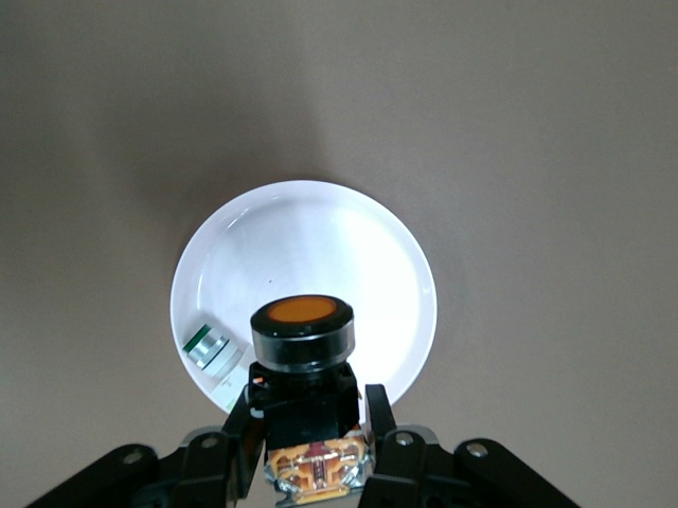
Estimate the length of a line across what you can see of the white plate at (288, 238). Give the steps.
Real span ≈ 18.3 cm
Edge pixels: (171, 299), (434, 287)
Span in pixels = √((434 − 171)² + (299 − 287)²) = 263 px
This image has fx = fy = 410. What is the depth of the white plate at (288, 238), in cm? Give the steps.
Distance = focal length × real span ÷ span in pixels = 410 × 18.3 ÷ 263 = 28.5 cm
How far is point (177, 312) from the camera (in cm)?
28.5
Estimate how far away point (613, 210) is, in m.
0.298
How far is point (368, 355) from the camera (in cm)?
30.6
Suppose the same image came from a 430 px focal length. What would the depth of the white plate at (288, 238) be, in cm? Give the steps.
Distance = focal length × real span ÷ span in pixels = 430 × 18.3 ÷ 263 = 29.9 cm
